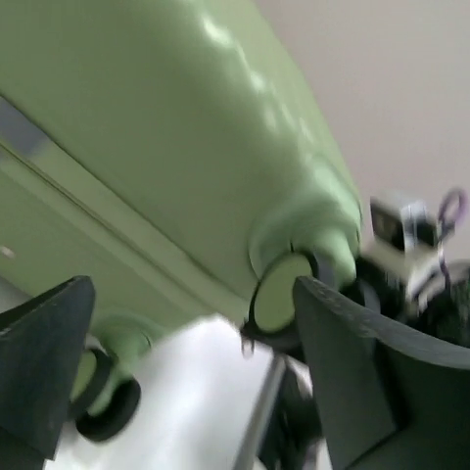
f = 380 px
The approach-axis offset between the TCP and the shell at [135, 127] is 9.5 cm.
Taken left-right from the claw, the shell at [135, 127] is located 3.2 cm left.
